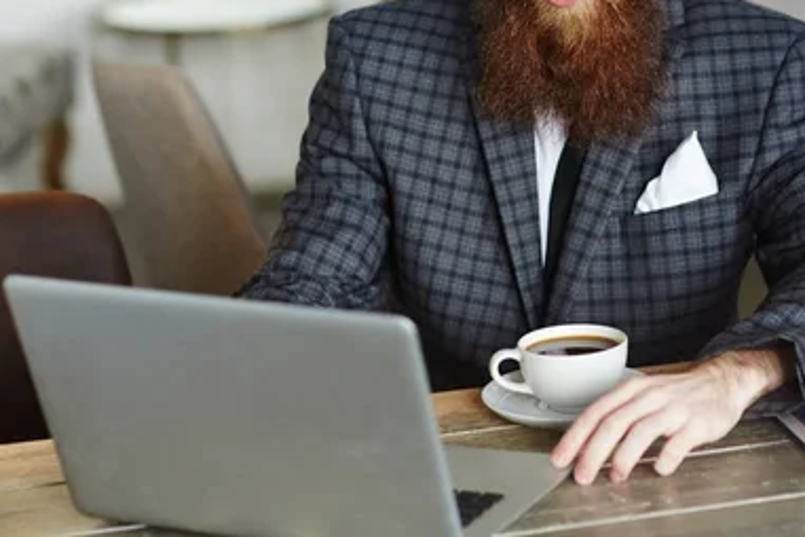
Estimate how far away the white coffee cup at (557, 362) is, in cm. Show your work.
Endpoints: (487, 368), (626, 368)
True size ~ 11.2 cm
Apparent size = 626 - 487 = 139 px
Focal length ~ 3300 px
Distance = focal length * true size / apparent size = 3300 * 11.2 / 139 = 265.9 cm
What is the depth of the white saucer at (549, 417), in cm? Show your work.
Endpoints: (481, 389), (641, 373)
True size ~ 13.0 cm
Apparent size = sqrt((641 - 481)**2 + (389 - 373)**2) = 161 px
Distance = focal length * true size / apparent size = 3300 * 13.0 / 161 = 266.5 cm
